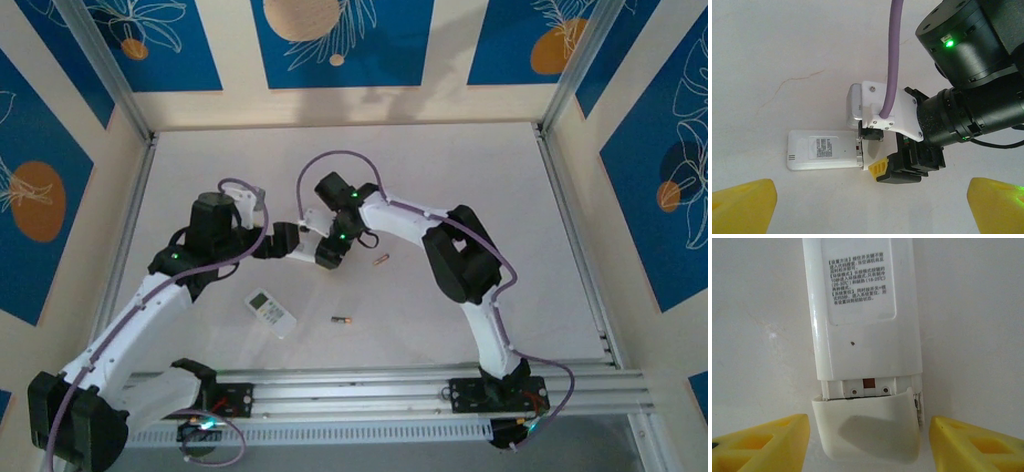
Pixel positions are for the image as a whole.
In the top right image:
Straight-line distance, the spot at pixel 994,149 to the white bracket at 904,113?
A. 635 mm B. 1197 mm C. 336 mm
C
Find the distance between the spot at pixel 979,48 and the spot at pixel 857,24.
A. 1362 mm B. 2798 mm C. 663 mm D. 323 mm
D
Please estimate how far the spot at pixel 843,192 lies from the spot at pixel 830,15.
A. 505 mm B. 221 mm C. 334 mm D. 764 mm
C
What distance is the white bracket at 904,113 from the camera at?
A. 194 mm B. 102 mm
A
Would the spot at pixel 872,133 be more than 400 mm from the camera in this shot?
A. No B. Yes
A
depth from camera for the spot at pixel 994,149
A. 1769 mm B. 417 mm C. 859 mm
B
Is the spot at pixel 857,24 further away from the camera than the spot at pixel 979,48?
A. Yes B. No
A
quick q: the spot at pixel 843,192 farther from cam than the spot at pixel 830,15?
A. Yes B. No
B
